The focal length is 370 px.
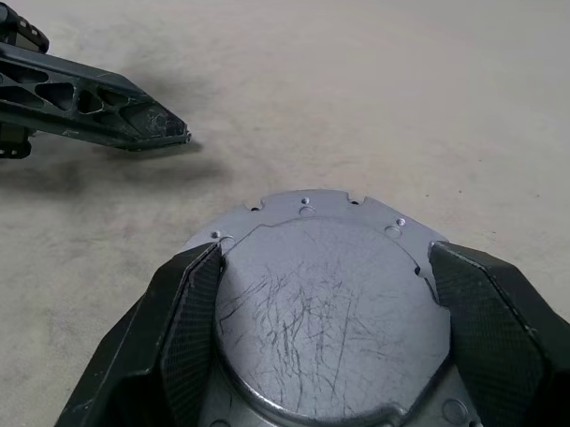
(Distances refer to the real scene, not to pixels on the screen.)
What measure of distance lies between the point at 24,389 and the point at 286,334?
79 millimetres

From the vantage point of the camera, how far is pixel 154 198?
6.13 inches

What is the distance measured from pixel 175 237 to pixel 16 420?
0.232 ft

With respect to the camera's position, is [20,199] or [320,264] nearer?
[320,264]

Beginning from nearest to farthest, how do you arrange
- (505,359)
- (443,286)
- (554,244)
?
(505,359), (443,286), (554,244)

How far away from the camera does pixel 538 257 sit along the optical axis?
14.1 cm

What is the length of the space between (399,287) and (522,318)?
0.034 meters

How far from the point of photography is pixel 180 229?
0.472 ft

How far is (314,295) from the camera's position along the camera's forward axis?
9.4cm

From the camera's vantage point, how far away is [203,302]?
8.5 centimetres

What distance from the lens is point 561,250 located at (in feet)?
0.471

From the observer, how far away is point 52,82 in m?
0.134

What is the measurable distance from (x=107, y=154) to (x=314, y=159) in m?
0.099

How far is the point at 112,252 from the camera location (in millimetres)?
136

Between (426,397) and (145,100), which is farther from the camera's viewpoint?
(145,100)

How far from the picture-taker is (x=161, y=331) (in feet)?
0.205

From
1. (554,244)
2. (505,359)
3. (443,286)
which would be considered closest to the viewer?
(505,359)

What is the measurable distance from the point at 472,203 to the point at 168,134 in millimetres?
136

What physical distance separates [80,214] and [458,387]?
14.3cm

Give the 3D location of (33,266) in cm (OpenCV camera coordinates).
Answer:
(-9.1, 1.9, 13.1)

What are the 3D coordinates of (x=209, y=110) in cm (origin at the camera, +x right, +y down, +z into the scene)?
(-4.2, -5.7, 20.5)

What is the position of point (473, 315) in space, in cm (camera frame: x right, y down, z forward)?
(4.0, 2.2, 7.9)

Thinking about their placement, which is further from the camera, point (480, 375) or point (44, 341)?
point (44, 341)
